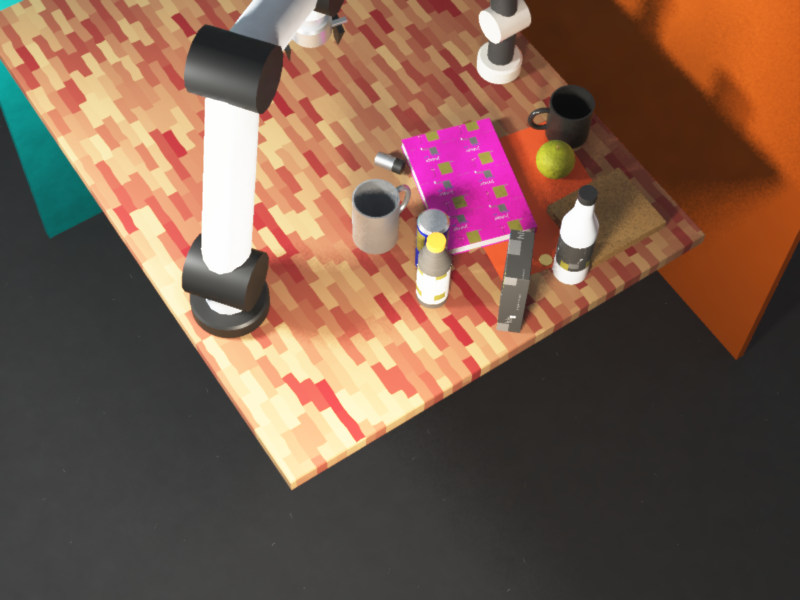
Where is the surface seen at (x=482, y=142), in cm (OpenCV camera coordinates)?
(14.7, -28.1, 253.5)

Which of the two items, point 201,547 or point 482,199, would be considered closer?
point 482,199

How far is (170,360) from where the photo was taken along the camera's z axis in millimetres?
3173

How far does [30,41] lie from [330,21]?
2.284ft

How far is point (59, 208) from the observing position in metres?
3.262

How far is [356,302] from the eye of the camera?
2389 mm

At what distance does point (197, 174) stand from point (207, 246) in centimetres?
33.2

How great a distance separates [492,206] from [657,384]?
886 mm

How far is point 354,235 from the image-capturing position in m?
2.428

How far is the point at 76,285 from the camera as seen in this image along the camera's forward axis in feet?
10.711

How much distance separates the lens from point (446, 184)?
2.488 m

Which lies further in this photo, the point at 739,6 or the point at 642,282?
the point at 642,282

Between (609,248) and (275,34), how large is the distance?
72.6cm

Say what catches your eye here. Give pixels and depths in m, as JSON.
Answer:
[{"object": "bottle", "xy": [433, 272], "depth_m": 2.285}, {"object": "book", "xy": [469, 184], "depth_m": 2.489}]

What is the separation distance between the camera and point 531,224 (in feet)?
8.038

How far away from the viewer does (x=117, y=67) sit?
8.629 feet

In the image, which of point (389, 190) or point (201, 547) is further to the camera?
point (201, 547)

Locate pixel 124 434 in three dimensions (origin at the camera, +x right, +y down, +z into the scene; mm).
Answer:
(-597, 291, 3080)
